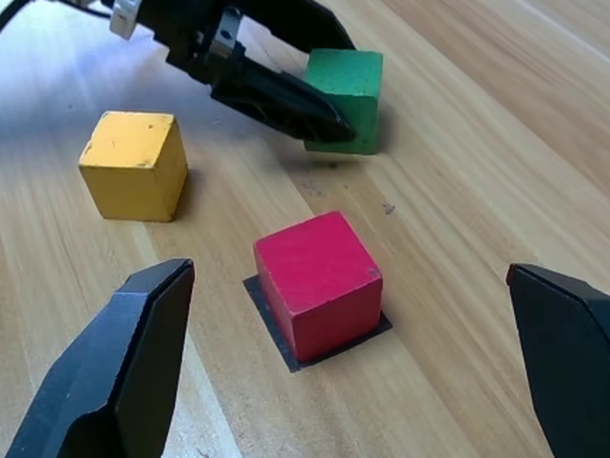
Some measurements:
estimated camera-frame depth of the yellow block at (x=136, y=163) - 26.7 centimetres
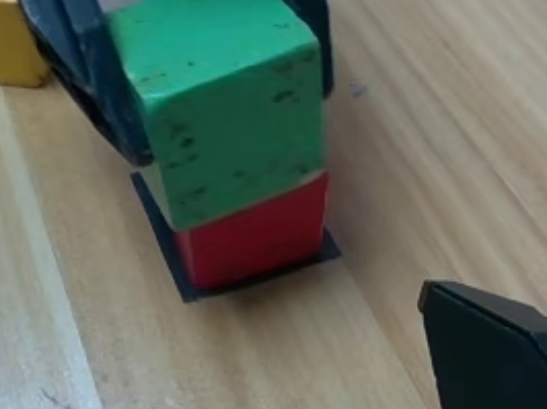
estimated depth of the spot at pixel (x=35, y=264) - 24.8 centimetres
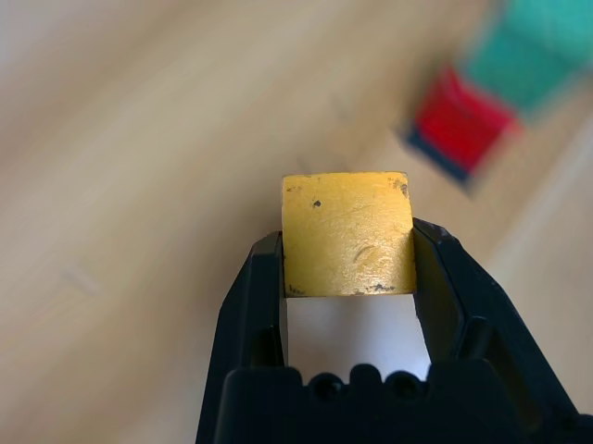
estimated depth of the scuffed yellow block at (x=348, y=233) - 11.5 centimetres
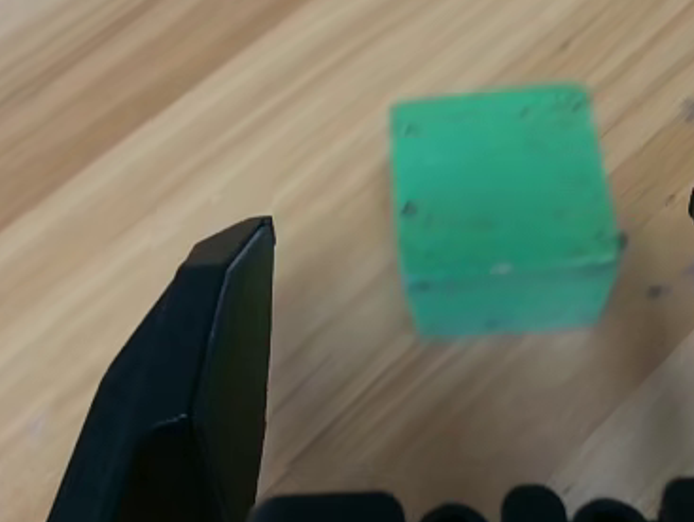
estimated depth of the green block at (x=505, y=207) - 14.2 centimetres
